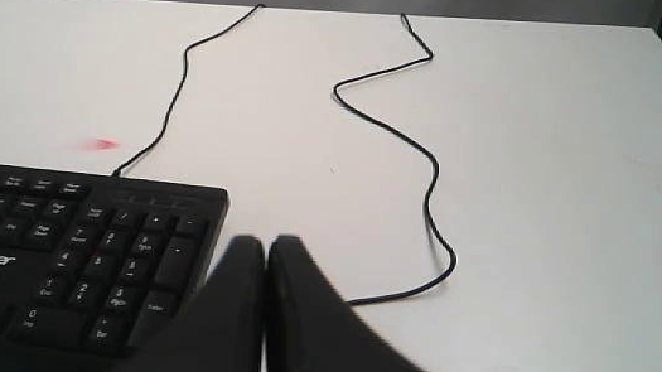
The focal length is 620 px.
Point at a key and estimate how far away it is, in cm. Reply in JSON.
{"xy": [47, 327], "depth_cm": 30.3}
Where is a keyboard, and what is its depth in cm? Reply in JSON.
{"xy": [29, 276], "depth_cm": 33.0}
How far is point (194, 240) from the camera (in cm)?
35.1
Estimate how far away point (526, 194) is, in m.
0.420
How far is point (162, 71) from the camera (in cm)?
56.7
